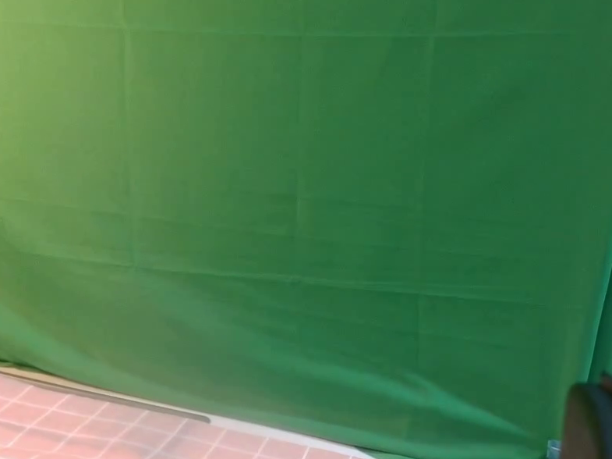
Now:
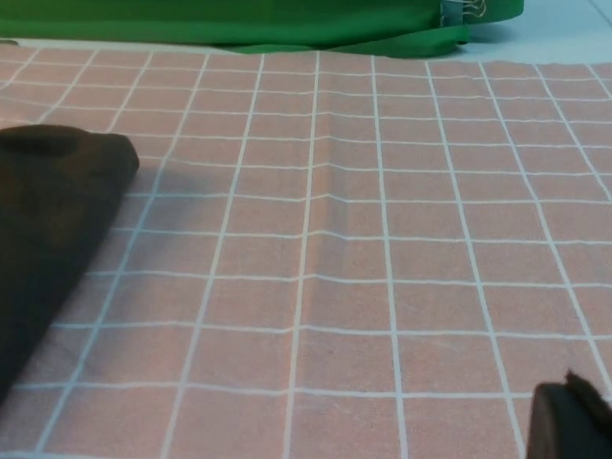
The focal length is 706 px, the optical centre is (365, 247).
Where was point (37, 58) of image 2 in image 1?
[222, 441]
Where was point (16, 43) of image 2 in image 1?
[209, 420]
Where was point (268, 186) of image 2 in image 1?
out of view
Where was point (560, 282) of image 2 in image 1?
out of view
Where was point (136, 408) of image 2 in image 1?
out of view
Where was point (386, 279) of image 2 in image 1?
out of view
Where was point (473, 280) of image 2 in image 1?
out of view
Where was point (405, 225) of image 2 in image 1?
out of view
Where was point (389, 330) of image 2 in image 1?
out of view
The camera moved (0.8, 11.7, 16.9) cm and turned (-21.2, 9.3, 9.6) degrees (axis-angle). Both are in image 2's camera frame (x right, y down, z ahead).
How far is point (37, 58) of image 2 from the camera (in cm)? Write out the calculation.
In image 1: (222, 441)
Lens distortion: small
Without the rotation = (222, 441) rotated by (21.2, -9.3, -9.6) degrees = (118, 209)
Parallax in y = 209 - 58 = 151 px
Pixels from centre = 209 - 247 = -38 px
Depth = (focal length · move down - pixels from centre · move ahead) / parallax = (706 · 11.7 - (-38) · 16.9) / 151 = (8260.2 - (-642.2)) / 151 = 8902.4 / 151 = 59.0 cm
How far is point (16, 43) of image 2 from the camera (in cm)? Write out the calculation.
In image 1: (209, 420)
Lens distortion: small
Without the rotation = (209, 420) rotated by (21.2, -9.3, -9.6) degrees = (99, 191)
Parallax in y = 191 - 43 = 148 px
Pixels from centre = 191 - 247 = -56 px
Depth = (focal length · move down - pixels from centre · move ahead) / parallax = (706 · 11.7 - (-56) · 16.9) / 148 = (8260.2 - (-946.4)) / 148 = 9206.6 / 148 = 62.2 cm
